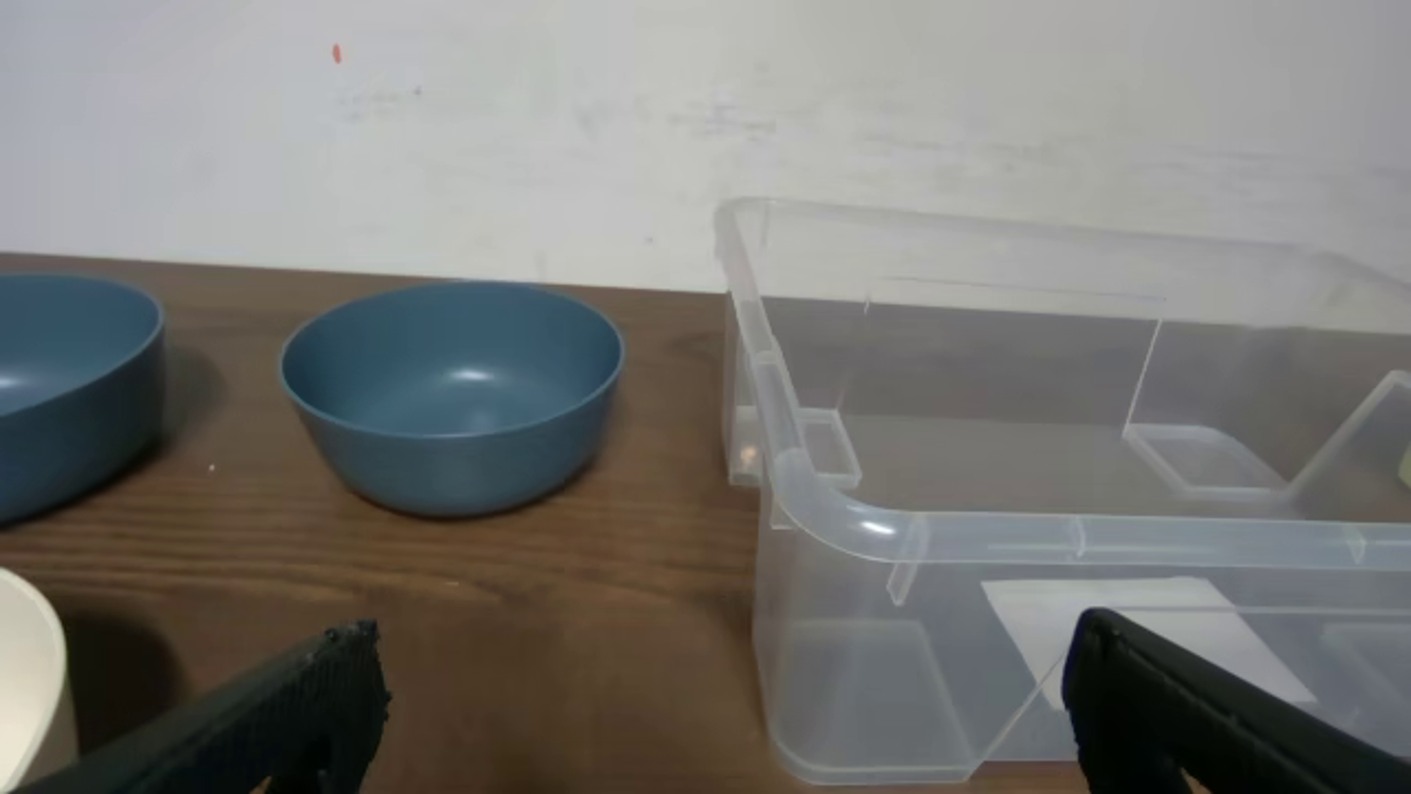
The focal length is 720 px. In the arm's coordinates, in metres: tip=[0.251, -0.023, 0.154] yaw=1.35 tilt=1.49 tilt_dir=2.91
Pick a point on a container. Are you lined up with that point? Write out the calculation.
Container: at (1065, 420)
Spot straight below the gripper: below the picture
Error right in the picture ~ 0.251 m
Error up in the picture ~ 0.329 m
Picture right, in the arm's axes = (cos(yaw), sin(yaw)) = (cos(1.35), sin(1.35)) = (0.219, 0.976)
Picture up, in the arm's axes = (-sin(yaw), cos(yaw)) = (-0.976, 0.219)
Move = error right * picture right + error up * picture up = 0.251 * (0.219, 0.976) + 0.329 * (-0.976, 0.219) = (-0.266, 0.317) m
Goal = tip + move = (0.251, -0.023) + (-0.266, 0.317) = (-0.015, 0.294) m
Distance to move = sqrt((-0.266)**2 + 0.317**2) = 0.414 m
Lined up (within 0.02 m)? 0.414 >= 0.02, so no
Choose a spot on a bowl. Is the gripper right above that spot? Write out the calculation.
Bowl: at (448, 376)
Spot straight below the gripper: below the picture
Error right in the picture ~ -0.139 m
Error up in the picture ~ 0.307 m
Picture right, in the arm's axes = (cos(yaw), sin(yaw)) = (cos(1.35), sin(1.35)) = (0.219, 0.976)
Picture up, in the arm's axes = (-sin(yaw), cos(yaw)) = (-0.976, 0.219)
Move = error right * picture right + error up * picture up = -0.139 * (0.219, 0.976) + 0.307 * (-0.976, 0.219) = (-0.330, -0.068) m
Goal = tip + move = (0.251, -0.023) + (-0.330, -0.068) = (-0.079, -0.091) m
Distance to move = sqrt((-0.330)**2 + (-0.068)**2) = 0.337 m
Lined up (within 0.02 m)? 0.337 >= 0.02, so no
